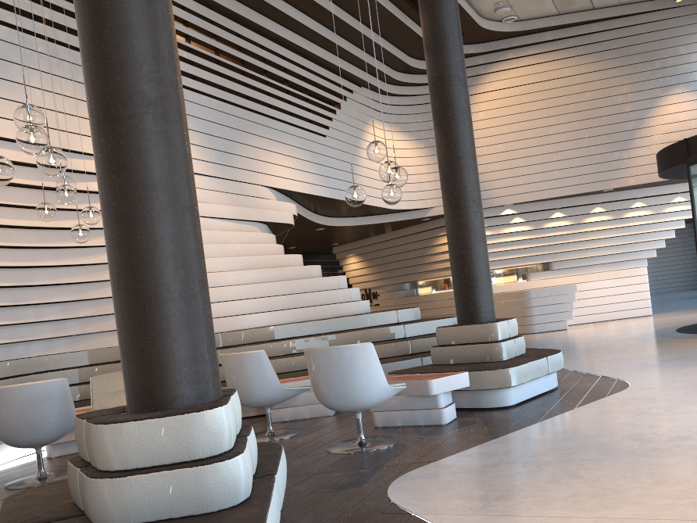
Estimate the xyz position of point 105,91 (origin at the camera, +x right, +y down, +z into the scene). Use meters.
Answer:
(-0.91, -0.63, 2.65)

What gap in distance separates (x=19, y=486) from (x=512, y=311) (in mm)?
11189

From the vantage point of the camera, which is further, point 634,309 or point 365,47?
point 634,309

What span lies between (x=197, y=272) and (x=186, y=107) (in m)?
6.38

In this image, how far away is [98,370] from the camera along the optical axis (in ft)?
24.1

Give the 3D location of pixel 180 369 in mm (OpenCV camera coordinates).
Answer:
(-639, 409, 2590)

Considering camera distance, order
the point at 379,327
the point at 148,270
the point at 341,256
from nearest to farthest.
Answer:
the point at 148,270, the point at 379,327, the point at 341,256

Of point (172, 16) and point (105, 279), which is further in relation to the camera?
point (105, 279)

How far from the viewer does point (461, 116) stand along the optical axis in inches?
262

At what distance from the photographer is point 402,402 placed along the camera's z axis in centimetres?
553

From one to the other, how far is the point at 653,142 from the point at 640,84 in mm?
1160

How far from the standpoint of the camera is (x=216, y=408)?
97.5 inches

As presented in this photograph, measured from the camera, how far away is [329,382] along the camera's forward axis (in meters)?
4.73

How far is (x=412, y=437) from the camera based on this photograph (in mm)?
5023

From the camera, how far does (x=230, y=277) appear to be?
27.0ft

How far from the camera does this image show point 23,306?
695 centimetres

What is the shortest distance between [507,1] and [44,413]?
11095mm

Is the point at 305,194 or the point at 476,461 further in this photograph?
the point at 305,194

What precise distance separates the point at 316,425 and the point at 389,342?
204 centimetres

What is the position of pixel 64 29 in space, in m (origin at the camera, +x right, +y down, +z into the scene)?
(-2.87, -2.33, 7.18)

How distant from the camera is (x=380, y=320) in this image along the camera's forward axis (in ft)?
27.7

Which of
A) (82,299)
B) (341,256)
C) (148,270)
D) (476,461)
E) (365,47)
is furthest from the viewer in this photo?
(341,256)

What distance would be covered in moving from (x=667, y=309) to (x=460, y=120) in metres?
12.0
